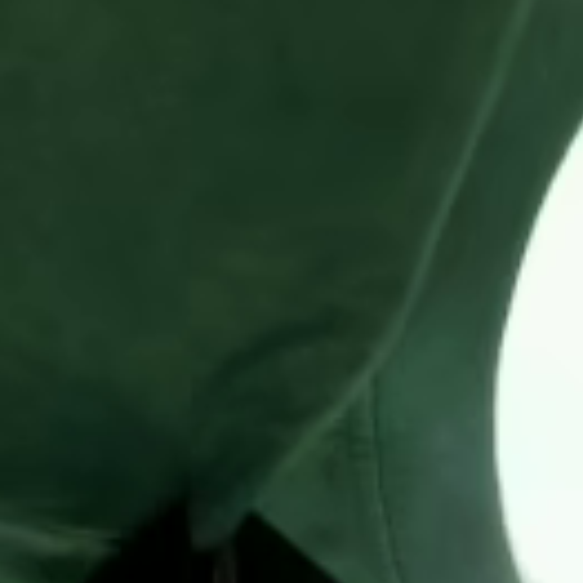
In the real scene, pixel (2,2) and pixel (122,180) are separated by 0.035 metres, point to point.
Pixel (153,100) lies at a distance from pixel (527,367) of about 0.092 metres.
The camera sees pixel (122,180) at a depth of 0.177 metres.
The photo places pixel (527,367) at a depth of 0.208 metres.
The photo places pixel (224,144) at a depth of 0.176 metres.
